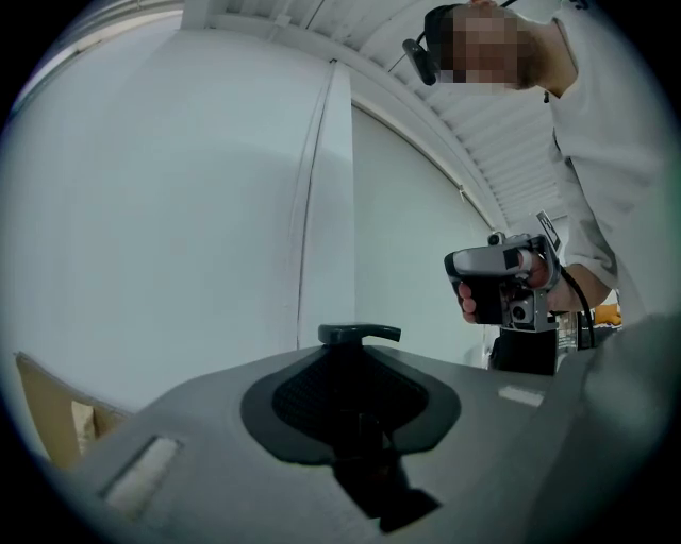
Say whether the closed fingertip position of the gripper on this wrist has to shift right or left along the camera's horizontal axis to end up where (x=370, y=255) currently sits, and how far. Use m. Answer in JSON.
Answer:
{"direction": "right", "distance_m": 0.106}

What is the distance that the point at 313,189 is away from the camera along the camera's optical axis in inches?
11.42

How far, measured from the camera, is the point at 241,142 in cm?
23.9

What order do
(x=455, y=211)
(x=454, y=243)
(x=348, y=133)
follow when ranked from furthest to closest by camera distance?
1. (x=455, y=211)
2. (x=454, y=243)
3. (x=348, y=133)

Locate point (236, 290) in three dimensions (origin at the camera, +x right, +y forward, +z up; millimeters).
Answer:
(-148, 203, -30)

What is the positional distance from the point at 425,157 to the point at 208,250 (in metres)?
1.75

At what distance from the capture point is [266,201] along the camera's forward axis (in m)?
0.25

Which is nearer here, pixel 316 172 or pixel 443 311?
pixel 316 172

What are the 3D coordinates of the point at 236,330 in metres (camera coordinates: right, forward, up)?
(-0.146, 0.194, -0.086)

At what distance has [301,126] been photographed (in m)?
0.32

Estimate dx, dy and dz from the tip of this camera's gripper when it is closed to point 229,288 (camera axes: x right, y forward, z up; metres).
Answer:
(-0.165, 0.089, 0.027)

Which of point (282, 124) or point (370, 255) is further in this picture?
point (370, 255)

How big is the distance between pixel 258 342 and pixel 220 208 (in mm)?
213

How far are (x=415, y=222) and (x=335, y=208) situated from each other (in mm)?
701

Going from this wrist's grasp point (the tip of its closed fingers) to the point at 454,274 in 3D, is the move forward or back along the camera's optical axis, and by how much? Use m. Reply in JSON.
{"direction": "forward", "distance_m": 0.037}

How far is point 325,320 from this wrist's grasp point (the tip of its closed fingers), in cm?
14.5

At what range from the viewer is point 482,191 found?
1.70 m

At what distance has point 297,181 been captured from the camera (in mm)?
282

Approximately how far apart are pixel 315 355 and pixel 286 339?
16.1 centimetres

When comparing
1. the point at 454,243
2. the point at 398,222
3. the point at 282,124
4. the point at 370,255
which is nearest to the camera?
the point at 282,124

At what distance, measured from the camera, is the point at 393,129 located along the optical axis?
1016 millimetres

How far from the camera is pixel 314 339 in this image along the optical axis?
234 mm

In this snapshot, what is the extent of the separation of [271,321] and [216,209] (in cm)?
19.4

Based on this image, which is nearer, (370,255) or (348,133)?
(348,133)

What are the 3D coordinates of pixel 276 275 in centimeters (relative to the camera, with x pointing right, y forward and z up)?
(-9.9, 23.5, -0.9)

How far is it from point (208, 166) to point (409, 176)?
1102 mm

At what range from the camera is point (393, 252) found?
68.6 centimetres
